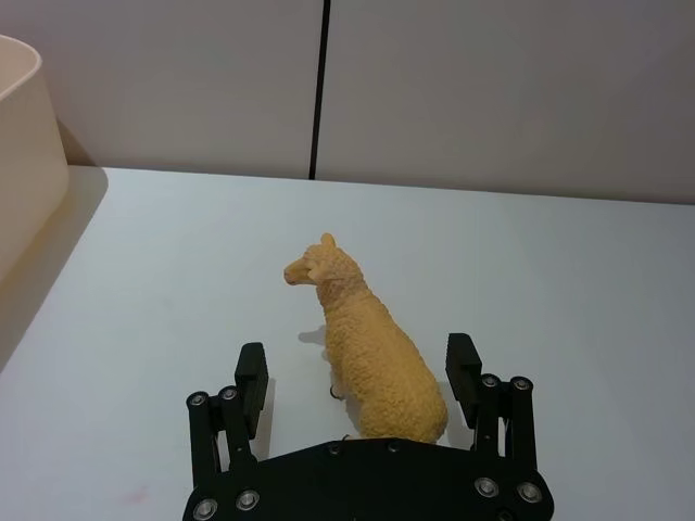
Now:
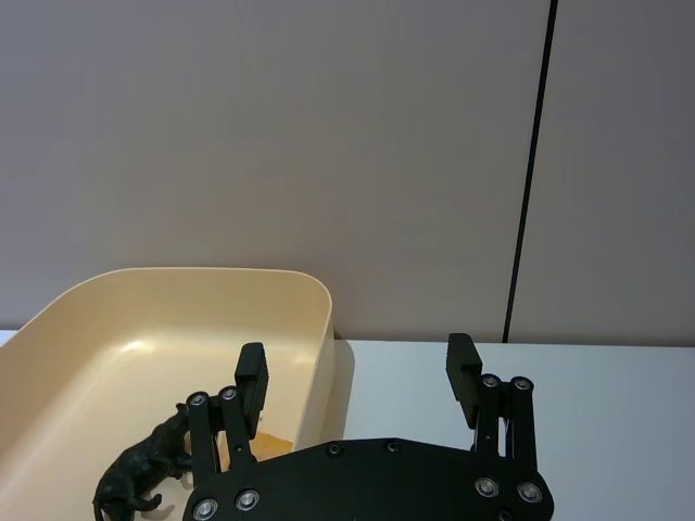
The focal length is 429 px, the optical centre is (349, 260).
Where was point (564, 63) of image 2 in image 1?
out of view
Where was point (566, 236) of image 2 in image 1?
[379, 25]
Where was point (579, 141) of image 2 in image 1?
out of view
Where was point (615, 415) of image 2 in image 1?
[418, 249]
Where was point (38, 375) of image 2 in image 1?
out of view
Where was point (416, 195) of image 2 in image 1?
out of view
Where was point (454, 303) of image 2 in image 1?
[246, 119]
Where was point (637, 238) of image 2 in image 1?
[458, 41]
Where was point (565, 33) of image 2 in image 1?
out of view
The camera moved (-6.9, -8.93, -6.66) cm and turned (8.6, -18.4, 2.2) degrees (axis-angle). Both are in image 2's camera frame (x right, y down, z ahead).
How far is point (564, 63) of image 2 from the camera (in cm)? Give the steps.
Match in image 1: out of view, so can't triangulate
Depth ≈ 26.2 cm
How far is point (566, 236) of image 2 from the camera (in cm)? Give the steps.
Match in image 1: (379, 25)
Lens distortion: small
Without the rotation = (379, 25) rotated by (-8.6, 18.4, -2.2) degrees = (510, 86)
Disparity in y = 86 − 236 = -150 px
Pixels from centre = 86 − 260 = -174 px
Depth = (focal length × move down − pixels from centre × move ahead) ÷ disparity = (429 × (-8.93) − (-174) × (-6.66)) ÷ (-150) = (-3830.97 − 1158.84) ÷ (-150) = -4989.81 ÷ (-150) = 33.3 cm
